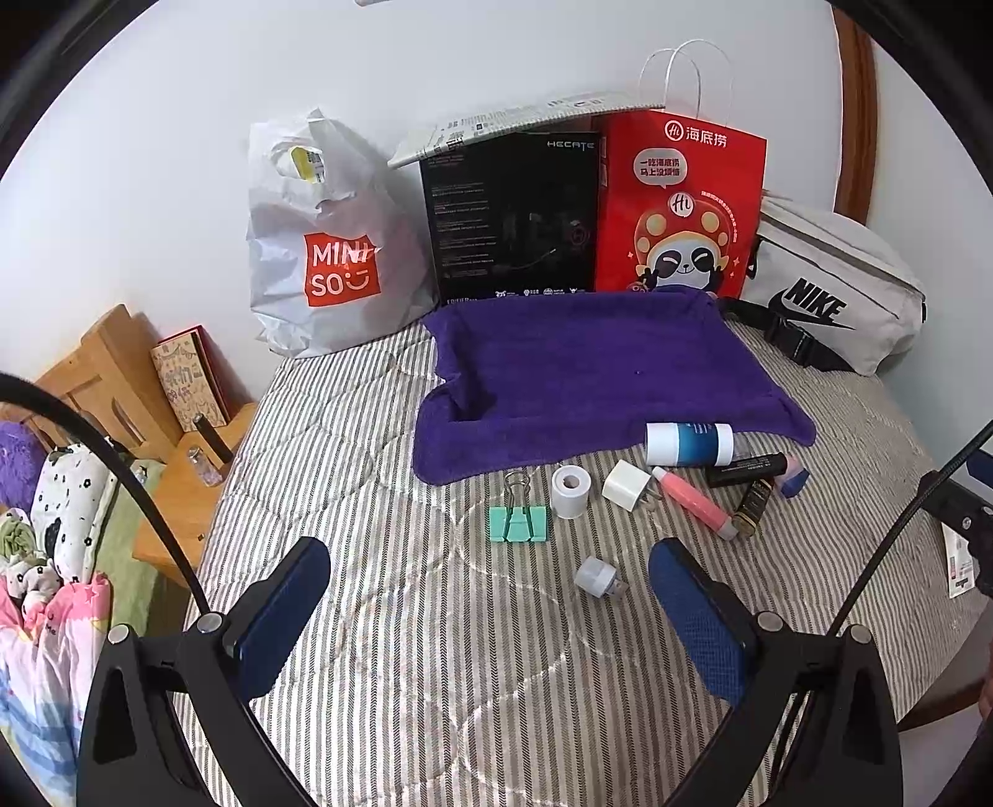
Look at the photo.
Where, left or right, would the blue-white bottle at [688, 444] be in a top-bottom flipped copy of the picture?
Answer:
right
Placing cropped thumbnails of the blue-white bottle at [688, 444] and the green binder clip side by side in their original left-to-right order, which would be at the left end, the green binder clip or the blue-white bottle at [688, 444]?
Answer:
the green binder clip
